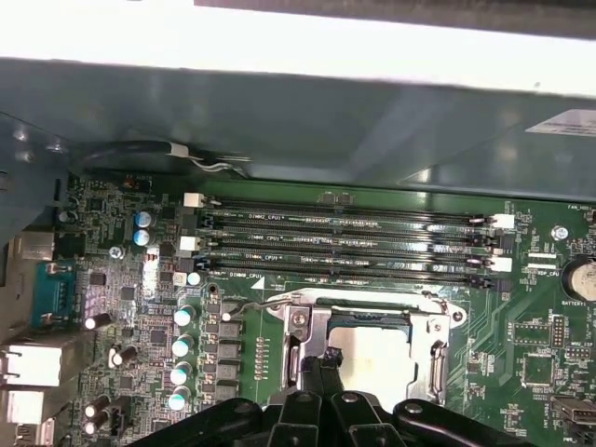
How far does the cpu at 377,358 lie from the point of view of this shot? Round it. Around 18 centimetres
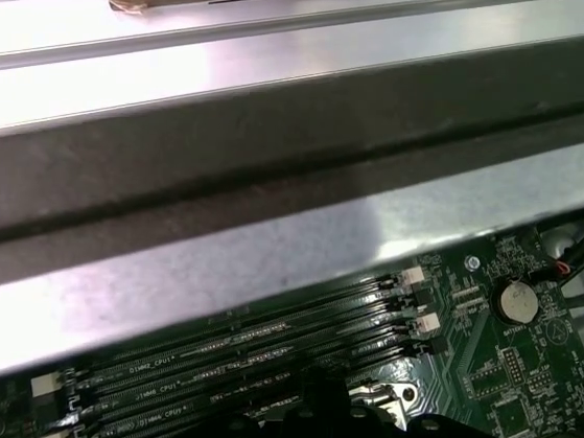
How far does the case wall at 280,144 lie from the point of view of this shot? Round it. Around 4 centimetres
